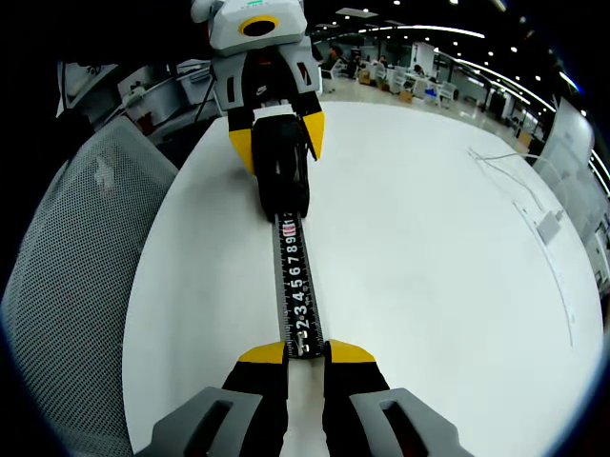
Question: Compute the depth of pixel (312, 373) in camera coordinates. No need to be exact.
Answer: 110mm

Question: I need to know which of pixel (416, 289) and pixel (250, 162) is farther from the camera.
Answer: Pixel (250, 162)

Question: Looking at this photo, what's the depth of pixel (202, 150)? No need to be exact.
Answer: 308mm

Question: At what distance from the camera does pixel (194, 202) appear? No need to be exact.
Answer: 213mm

